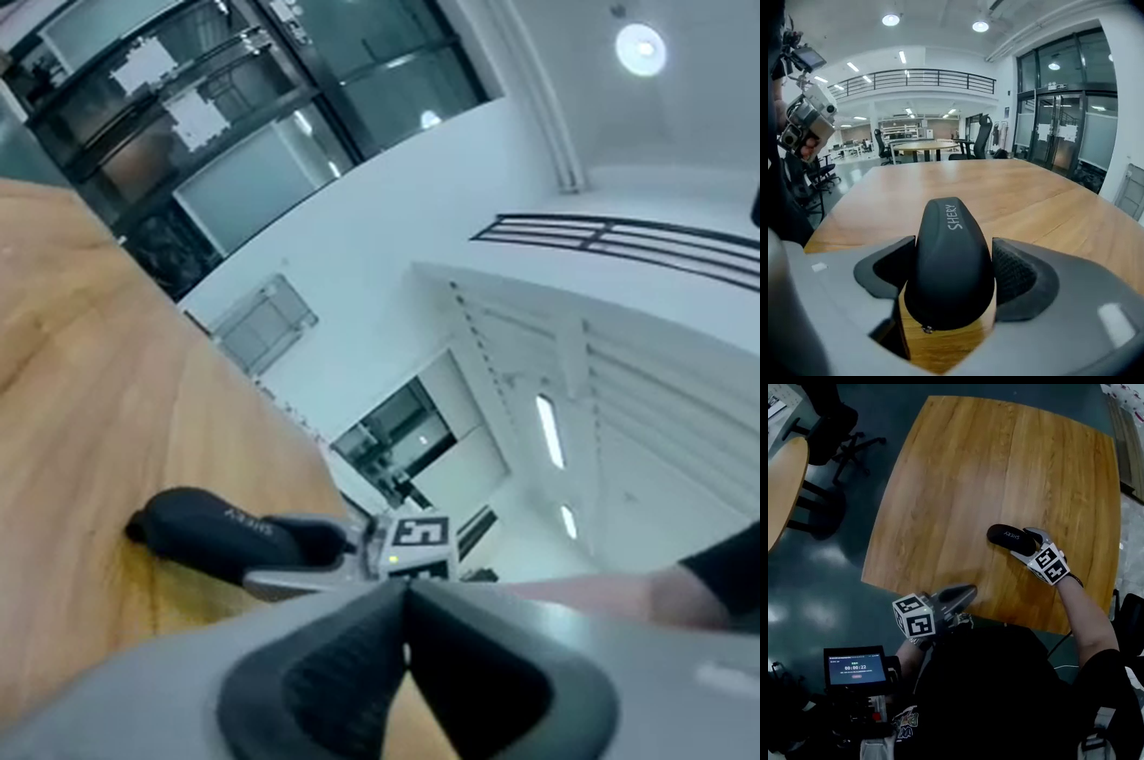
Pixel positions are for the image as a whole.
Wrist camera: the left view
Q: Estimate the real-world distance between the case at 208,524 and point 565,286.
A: Just about 2.142m.
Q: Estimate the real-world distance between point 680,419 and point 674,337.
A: Just about 0.860m.
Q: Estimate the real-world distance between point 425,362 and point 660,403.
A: Just about 2.552m.
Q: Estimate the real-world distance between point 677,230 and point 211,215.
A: Just about 3.987m.
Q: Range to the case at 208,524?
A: Maybe 0.243m.
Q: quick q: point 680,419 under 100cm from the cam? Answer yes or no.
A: No
